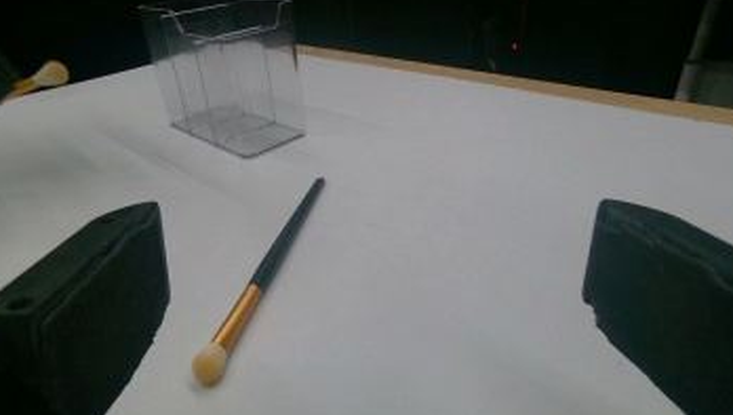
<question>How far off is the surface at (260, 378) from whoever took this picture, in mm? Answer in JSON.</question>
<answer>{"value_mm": 167}</answer>
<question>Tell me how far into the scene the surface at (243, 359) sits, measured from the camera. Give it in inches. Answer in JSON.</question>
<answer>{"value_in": 6.9}</answer>
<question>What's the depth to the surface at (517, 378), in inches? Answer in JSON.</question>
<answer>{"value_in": 6.5}</answer>
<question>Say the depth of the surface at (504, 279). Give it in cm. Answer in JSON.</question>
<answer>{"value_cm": 20.9}</answer>
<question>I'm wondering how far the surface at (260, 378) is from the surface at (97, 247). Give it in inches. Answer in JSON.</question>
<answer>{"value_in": 4.6}</answer>
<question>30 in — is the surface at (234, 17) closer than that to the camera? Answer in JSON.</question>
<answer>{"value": true}</answer>
